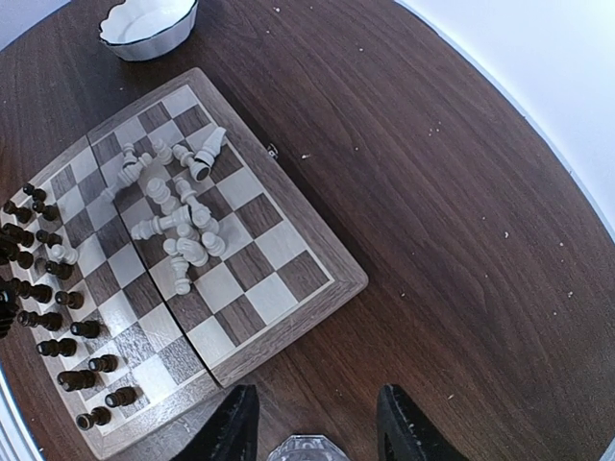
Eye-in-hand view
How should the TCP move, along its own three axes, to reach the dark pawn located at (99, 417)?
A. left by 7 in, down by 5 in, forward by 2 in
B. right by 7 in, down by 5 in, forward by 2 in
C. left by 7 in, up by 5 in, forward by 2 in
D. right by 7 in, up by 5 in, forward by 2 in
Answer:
A
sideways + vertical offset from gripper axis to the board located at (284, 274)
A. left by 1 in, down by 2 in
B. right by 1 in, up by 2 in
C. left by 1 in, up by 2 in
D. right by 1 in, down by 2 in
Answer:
A
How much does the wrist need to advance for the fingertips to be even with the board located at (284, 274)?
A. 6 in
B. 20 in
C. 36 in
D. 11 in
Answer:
A
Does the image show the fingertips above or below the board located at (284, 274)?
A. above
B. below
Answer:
B
